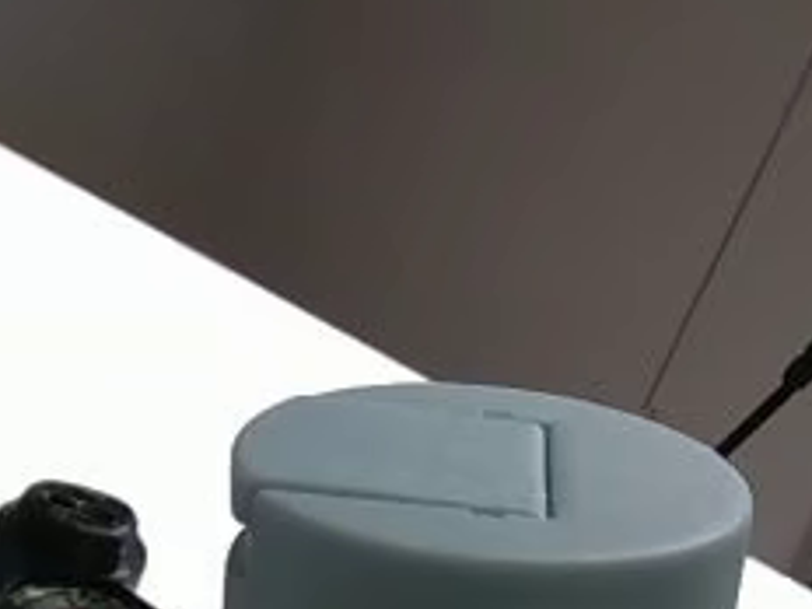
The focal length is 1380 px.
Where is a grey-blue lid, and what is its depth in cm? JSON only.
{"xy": [477, 579], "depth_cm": 12.4}
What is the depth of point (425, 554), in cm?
12.5
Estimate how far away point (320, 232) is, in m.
2.939
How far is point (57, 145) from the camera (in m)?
2.218
